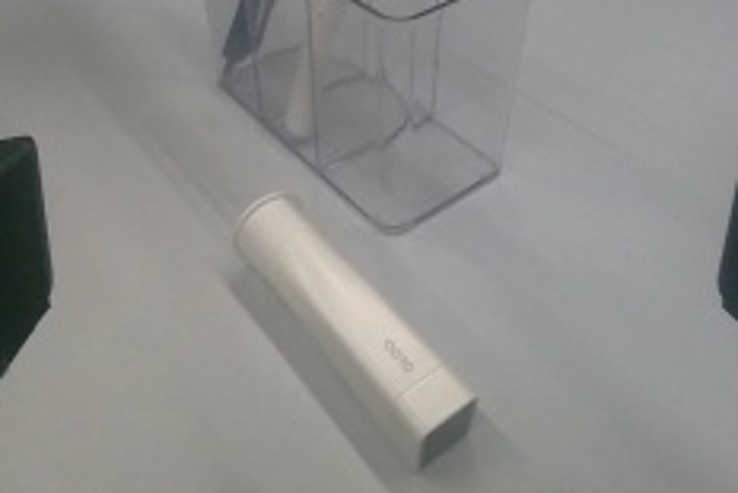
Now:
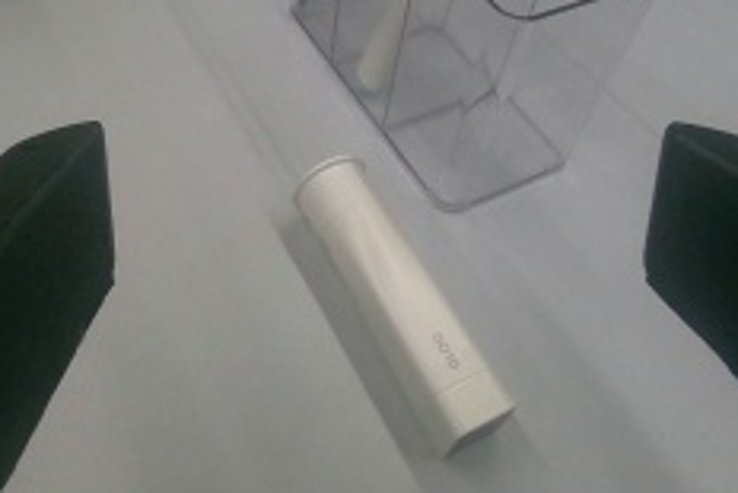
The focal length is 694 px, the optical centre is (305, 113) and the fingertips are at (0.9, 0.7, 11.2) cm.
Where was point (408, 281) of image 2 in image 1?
[352, 297]
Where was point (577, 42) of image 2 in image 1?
[482, 54]
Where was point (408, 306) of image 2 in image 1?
[355, 320]
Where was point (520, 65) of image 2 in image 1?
[432, 84]
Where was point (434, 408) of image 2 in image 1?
[394, 414]
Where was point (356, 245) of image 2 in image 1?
[296, 272]
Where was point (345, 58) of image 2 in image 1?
[275, 115]
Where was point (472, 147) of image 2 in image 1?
[405, 170]
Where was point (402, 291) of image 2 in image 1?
[347, 306]
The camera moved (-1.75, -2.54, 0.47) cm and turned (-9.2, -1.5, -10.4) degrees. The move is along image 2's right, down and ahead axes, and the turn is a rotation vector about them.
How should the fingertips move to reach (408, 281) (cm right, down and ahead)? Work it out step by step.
Same point in image 1: (352, 297)
Lens distortion: small
Without the rotation = (352, 297) rotated by (9.2, 1.5, 10.4) degrees = (345, 189)
Parallax in y = 189 - 281 = -92 px
Pixels from centre = 189 - 113 = 76 px
Depth = (focal length * move down - pixels from centre * move ahead) / parallax = (694 * (-2.54) - 76 * 0.47) / (-92) = (-1762.76 - 35.72) / (-92) = -1798.48 / (-92) = 19.5 cm
Right of the camera = (x - centre x) * depth / focal length = (408 - 305) * 19.5 / 694 = 2.9 cm
Down from the camera = (y - centre y) * depth / focal length = (281 - 113) * 19.5 / 694 = 4.7 cm
Offset = (right, down, depth) - fingertips = (2.9, 4.7, 19.5) - (0.9, 0.7, 11.2) = (2.0, 4.0, 8.3) cm
Is that point where the fingertips would close? no
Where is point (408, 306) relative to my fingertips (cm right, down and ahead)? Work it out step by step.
Same point in image 1: (355, 320)
Lens distortion: small
Without the rotation = (355, 320) rotated by (9.2, 1.5, 10.4) degrees = (344, 211)
Parallax in y = 211 - 306 = -95 px
Pixels from centre = 211 - 113 = 98 px
Depth = (focal length * move down - pixels from centre * move ahead) / parallax = (694 * (-2.54) - 98 * 0.47) / (-95) = (-1762.76 - 46.06) / (-95) = -1808.82 / (-95) = 19.0 cm
Right of the camera = (x - centre x) * depth / focal length = (408 - 305) * 19.0 / 694 = 2.8 cm
Down from the camera = (y - centre y) * depth / focal length = (306 - 113) * 19.0 / 694 = 5.3 cm
Offset = (right, down, depth) - fingertips = (2.8, 5.3, 19.0) - (0.9, 0.7, 11.2) = (1.9, 4.6, 7.8) cm
Is that point where the fingertips would close? no
